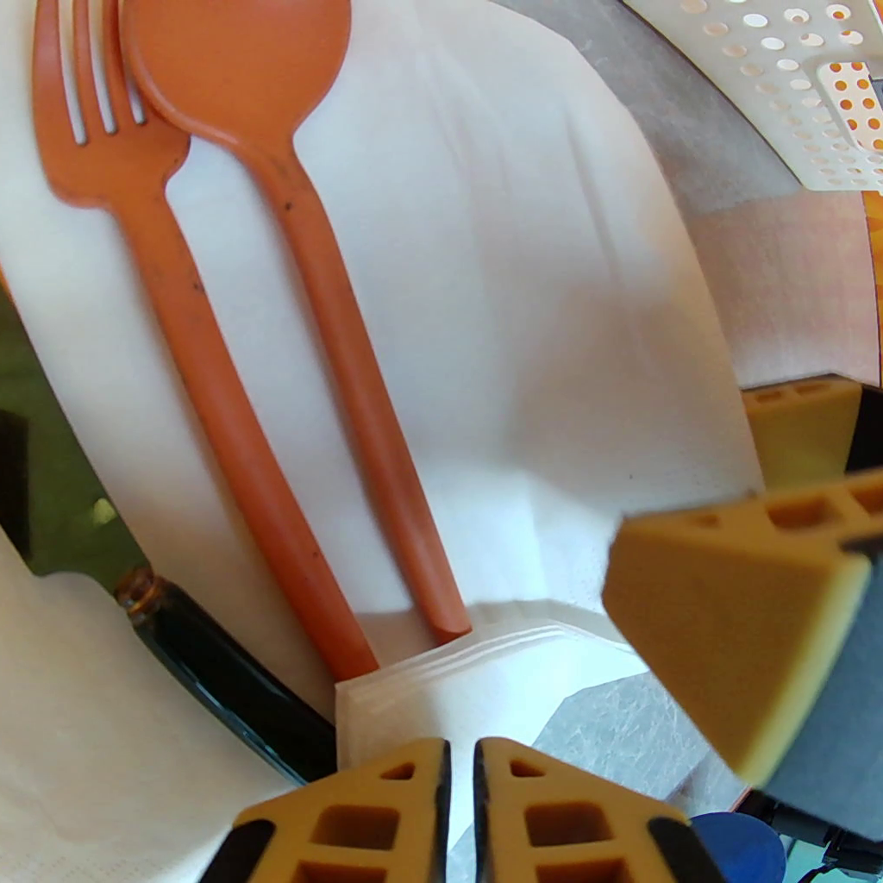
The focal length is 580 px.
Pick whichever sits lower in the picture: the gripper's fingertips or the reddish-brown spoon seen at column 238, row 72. The gripper's fingertips are lower in the picture.
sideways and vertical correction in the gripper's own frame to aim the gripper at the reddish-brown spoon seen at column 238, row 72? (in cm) In gripper coordinates, pointing the fingers straight at the reddish-brown spoon seen at column 238, row 72 calls for a shift of 2.4 cm left and 10.4 cm up.
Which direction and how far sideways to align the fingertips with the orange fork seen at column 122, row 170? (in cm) For the orange fork seen at column 122, row 170: 3.9 cm left.
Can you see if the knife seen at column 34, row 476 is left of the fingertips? Yep.
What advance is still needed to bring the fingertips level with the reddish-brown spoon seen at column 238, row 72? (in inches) The reddish-brown spoon seen at column 238, row 72 is 0.9 in ahead.
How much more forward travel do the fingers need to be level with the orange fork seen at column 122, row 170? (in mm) Roughly 13 mm.
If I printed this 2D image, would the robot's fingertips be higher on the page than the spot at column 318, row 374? Nope.
